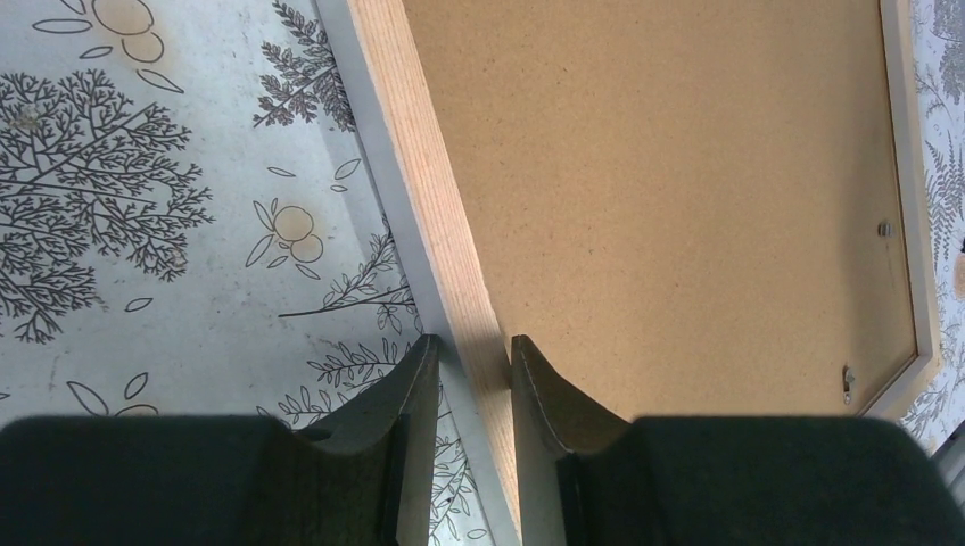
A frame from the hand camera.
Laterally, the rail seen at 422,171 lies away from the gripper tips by 1.5 cm left.
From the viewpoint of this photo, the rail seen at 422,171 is 13.4 cm away.
